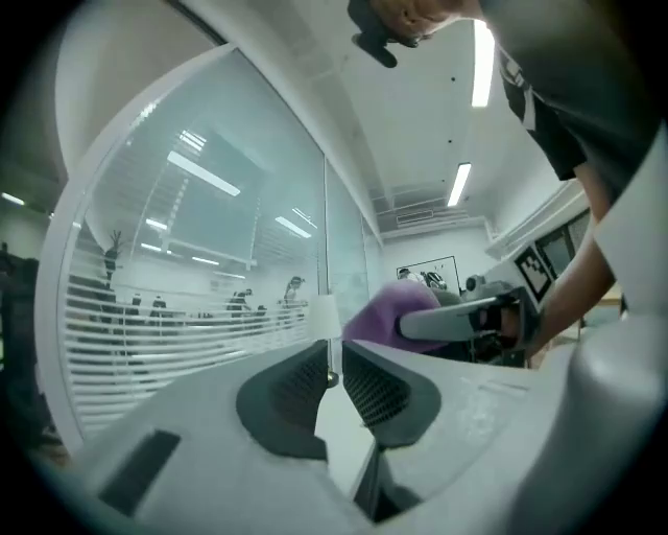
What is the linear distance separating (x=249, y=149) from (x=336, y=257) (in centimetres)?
88.2

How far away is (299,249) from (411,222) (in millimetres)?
3437

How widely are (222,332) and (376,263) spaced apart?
8.255 feet

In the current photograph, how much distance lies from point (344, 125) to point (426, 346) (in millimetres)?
2542

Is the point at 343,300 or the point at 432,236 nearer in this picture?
the point at 343,300

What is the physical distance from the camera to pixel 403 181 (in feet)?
8.70

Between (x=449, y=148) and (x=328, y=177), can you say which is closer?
(x=328, y=177)

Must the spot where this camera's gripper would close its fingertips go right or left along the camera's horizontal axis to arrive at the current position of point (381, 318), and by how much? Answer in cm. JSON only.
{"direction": "right", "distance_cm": 4.0}

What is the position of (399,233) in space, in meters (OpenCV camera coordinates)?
(1.587, -0.773, 3.610)

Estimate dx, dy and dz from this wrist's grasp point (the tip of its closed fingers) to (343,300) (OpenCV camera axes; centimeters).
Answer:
(7.5, 23.0, 114.2)

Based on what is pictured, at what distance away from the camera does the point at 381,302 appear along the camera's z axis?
0.516 feet

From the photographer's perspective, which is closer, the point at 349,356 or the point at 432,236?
the point at 349,356

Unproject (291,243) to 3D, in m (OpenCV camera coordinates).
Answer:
(-0.206, -0.105, 0.753)

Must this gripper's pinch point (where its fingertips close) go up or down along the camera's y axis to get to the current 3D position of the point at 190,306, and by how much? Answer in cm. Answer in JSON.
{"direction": "down", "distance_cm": 5.8}

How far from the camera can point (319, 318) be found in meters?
0.60

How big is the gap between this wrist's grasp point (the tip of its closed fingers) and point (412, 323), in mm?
69

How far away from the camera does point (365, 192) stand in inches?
107.68

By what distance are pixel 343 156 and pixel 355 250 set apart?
1.24 metres

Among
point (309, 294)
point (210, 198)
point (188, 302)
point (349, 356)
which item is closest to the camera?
point (349, 356)

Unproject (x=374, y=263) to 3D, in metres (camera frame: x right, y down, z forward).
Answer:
(0.653, -0.025, 2.489)

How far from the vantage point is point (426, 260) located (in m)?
3.49

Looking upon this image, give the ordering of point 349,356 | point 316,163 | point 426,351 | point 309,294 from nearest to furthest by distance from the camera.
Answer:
point 349,356
point 426,351
point 309,294
point 316,163

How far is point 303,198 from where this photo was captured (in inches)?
34.98

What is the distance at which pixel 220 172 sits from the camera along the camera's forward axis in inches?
16.91

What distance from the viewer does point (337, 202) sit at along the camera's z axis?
1.39m

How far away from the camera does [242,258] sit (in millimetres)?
507

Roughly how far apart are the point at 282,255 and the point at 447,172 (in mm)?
3306
